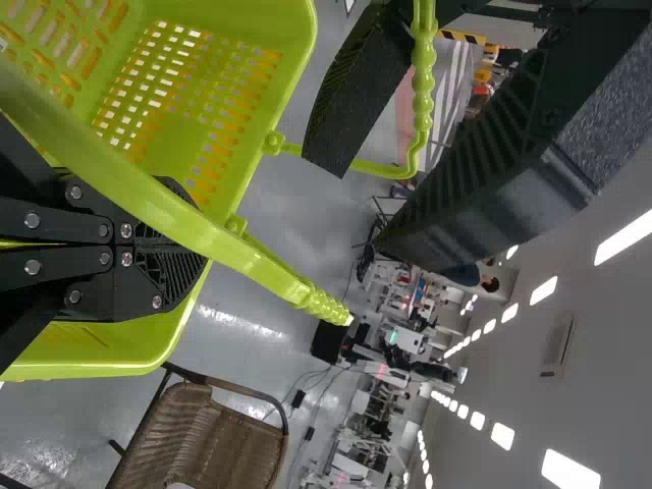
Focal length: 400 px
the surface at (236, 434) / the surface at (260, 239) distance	1.16 m.
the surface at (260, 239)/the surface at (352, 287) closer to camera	The surface at (260, 239).
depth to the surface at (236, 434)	1.59 m.
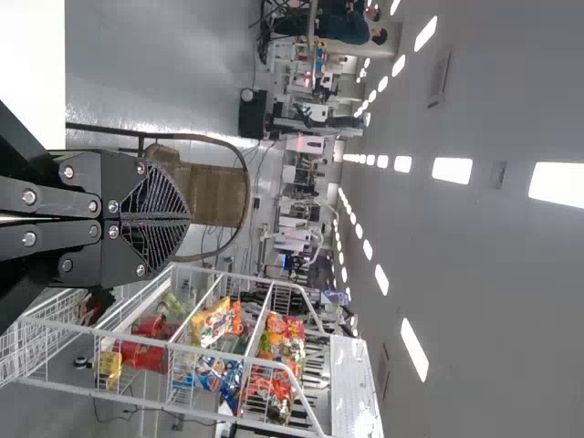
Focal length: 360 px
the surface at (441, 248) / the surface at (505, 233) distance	1.44 m.
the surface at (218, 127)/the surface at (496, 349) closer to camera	The surface at (496, 349).
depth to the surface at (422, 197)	5.43 m.
